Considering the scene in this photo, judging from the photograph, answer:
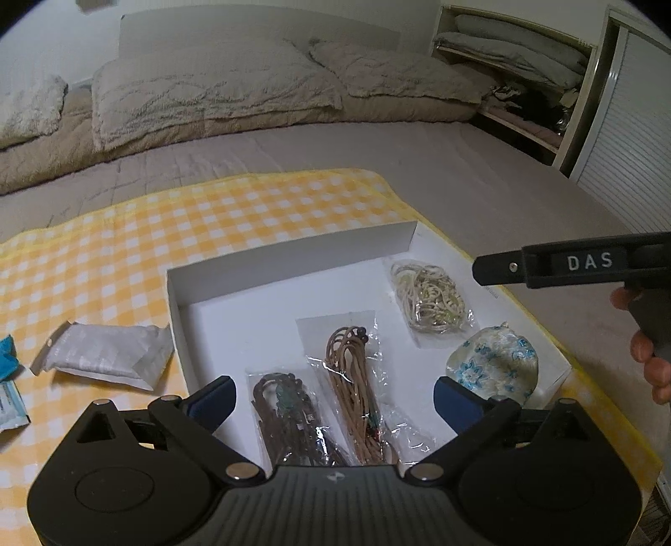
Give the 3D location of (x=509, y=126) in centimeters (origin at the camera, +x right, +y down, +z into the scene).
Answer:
(76.4, -78.7, 103.9)

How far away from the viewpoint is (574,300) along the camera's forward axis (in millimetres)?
416

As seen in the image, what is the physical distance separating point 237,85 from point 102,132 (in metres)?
0.371

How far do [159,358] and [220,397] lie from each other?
16.4cm

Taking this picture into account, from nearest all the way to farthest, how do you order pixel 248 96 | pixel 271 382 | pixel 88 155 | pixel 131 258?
1. pixel 271 382
2. pixel 131 258
3. pixel 88 155
4. pixel 248 96

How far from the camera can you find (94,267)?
0.312 m

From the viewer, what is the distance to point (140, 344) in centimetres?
24.0

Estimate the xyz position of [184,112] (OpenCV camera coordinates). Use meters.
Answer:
(-0.367, -0.472, 0.589)

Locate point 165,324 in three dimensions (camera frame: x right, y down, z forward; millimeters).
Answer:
(-169, 18, 279)

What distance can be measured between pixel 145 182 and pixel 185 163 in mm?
99

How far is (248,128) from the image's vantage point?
2.300 ft

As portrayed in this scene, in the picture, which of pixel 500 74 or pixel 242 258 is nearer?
pixel 242 258

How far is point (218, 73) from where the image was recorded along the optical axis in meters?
0.627

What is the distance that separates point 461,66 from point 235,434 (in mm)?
1755

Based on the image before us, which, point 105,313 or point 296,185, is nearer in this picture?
point 105,313

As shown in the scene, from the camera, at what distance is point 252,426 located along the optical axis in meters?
0.224

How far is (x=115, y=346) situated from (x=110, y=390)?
4.1cm

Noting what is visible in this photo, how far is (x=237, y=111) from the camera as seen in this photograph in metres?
0.663

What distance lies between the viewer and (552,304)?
398 mm

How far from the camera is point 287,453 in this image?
0.195 metres

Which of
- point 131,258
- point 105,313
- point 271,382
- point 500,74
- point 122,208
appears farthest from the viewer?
point 500,74

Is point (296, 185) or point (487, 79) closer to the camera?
point (296, 185)

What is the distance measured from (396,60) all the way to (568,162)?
30.93 inches
